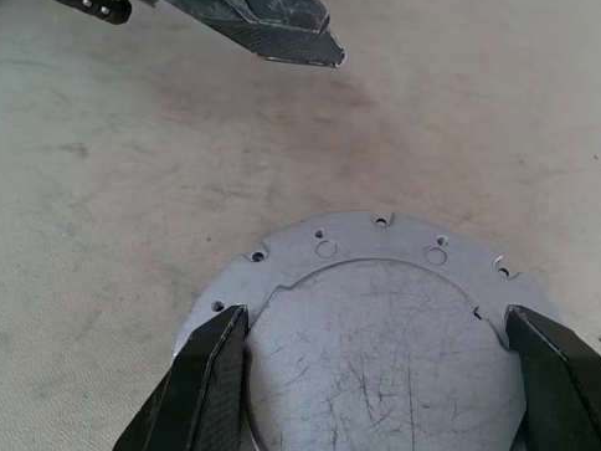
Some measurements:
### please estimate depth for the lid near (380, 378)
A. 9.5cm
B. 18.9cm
A. 9.5cm

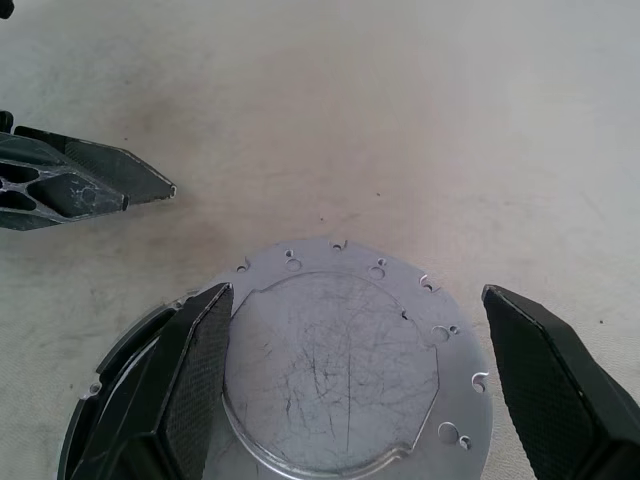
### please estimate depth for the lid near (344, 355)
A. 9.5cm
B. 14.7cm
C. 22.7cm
A. 9.5cm

